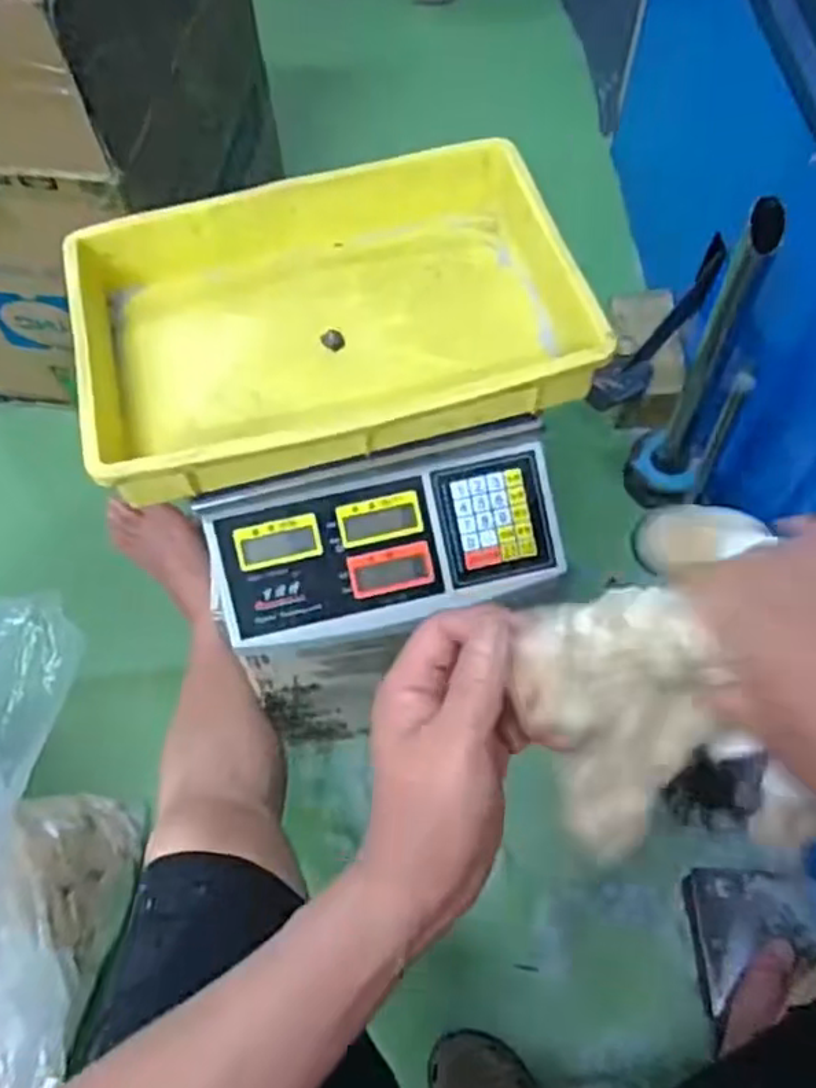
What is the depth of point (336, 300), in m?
0.582
